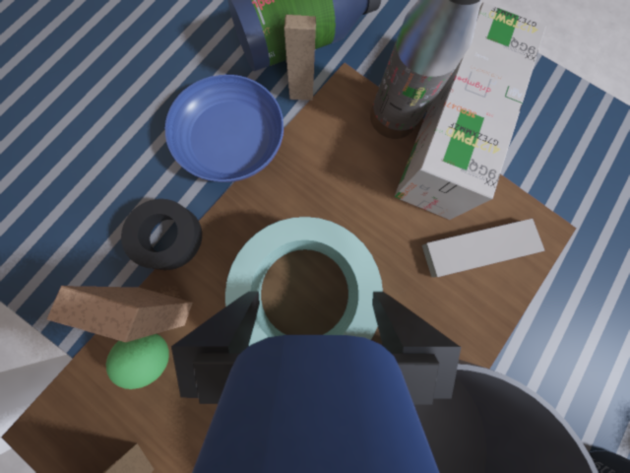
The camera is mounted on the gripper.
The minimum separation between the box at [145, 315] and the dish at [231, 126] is 0.101 m.
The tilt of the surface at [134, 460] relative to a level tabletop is 90 degrees.
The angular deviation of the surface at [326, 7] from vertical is 45 degrees.
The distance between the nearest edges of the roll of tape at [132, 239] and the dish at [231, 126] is 0.027 m.
